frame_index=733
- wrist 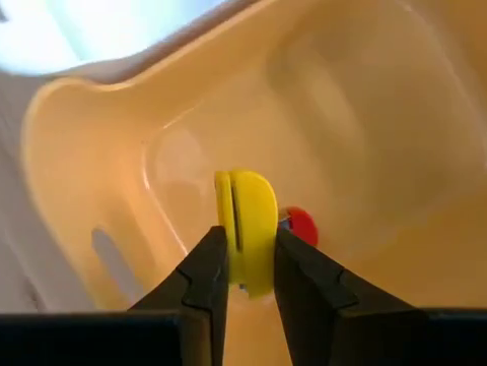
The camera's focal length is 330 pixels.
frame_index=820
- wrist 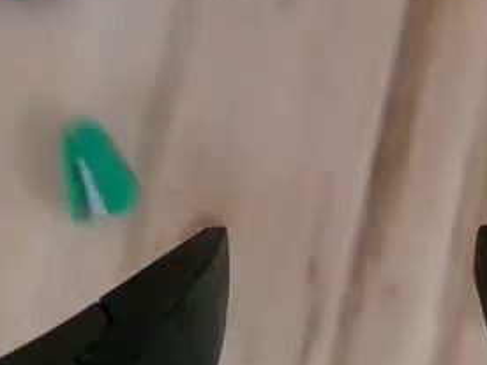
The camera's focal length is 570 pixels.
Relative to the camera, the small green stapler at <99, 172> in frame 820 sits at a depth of 22 cm.
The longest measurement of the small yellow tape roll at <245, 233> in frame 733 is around 4 cm.
